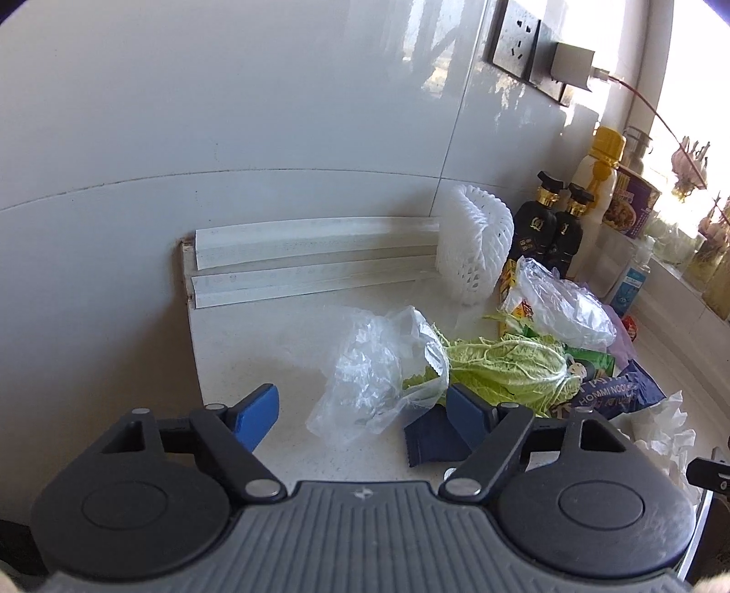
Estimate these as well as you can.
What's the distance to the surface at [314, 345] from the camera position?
~26.5 cm
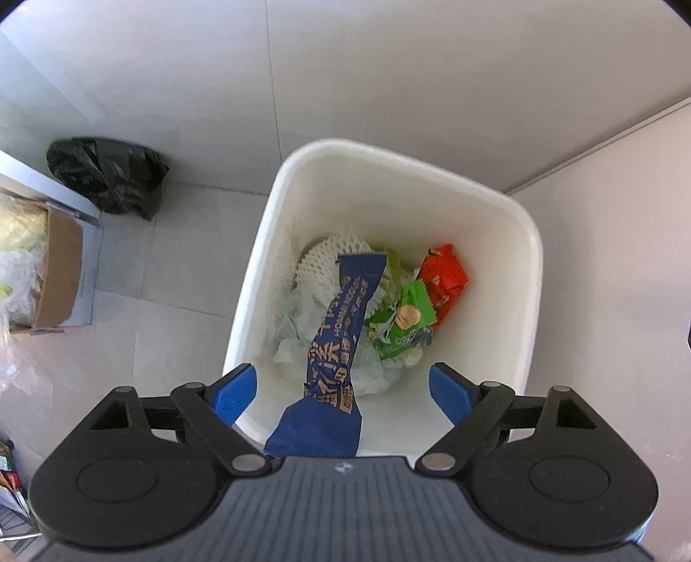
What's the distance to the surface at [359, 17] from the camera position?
~17.9 cm
